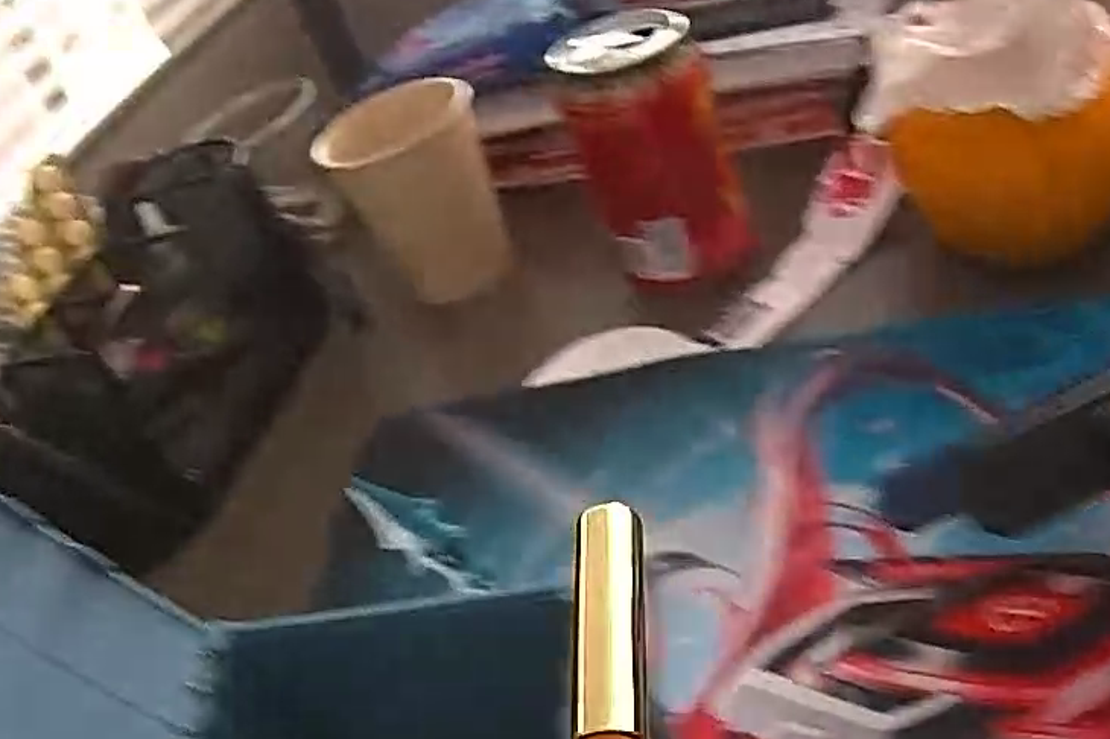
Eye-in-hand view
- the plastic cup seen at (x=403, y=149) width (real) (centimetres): 6.4
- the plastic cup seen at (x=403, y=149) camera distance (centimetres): 46.8
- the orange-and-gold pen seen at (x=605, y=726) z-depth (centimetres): 12.8
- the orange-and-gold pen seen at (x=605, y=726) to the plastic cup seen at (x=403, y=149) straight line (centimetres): 39.7
